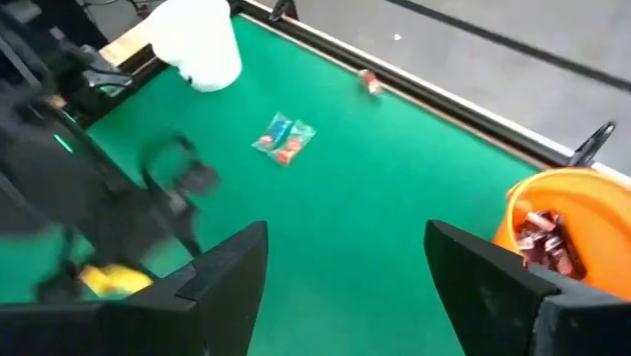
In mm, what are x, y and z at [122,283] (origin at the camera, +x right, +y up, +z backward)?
(-171, -93, -288)

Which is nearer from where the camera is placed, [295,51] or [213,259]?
[213,259]

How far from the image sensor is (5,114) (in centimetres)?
21.2

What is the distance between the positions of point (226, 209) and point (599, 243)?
47.3cm

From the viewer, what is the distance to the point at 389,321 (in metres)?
0.397

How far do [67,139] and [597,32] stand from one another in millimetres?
2374

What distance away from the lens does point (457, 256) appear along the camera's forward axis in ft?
0.278

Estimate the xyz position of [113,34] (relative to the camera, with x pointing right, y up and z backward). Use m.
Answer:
(-1.357, 0.963, -2.184)

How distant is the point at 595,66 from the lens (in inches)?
62.88

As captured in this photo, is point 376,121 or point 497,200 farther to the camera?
point 376,121

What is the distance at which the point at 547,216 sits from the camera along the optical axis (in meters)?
0.379

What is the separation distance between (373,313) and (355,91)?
0.370 metres

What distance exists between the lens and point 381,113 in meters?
0.551

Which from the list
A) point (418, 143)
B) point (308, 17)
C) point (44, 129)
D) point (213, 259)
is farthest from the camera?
point (308, 17)

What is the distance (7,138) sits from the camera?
0.193 m

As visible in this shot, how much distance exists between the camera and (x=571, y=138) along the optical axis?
1.415m

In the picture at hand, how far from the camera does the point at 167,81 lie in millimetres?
657

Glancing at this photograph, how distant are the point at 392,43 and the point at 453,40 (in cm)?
34.2

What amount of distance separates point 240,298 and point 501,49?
2095mm

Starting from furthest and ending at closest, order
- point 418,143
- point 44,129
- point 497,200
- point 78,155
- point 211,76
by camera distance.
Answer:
point 211,76 → point 418,143 → point 497,200 → point 78,155 → point 44,129

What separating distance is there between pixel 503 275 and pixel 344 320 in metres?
0.371

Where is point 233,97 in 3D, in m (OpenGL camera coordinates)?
(-0.154, 0.151, -0.612)

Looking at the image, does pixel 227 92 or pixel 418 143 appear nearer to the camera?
pixel 418 143
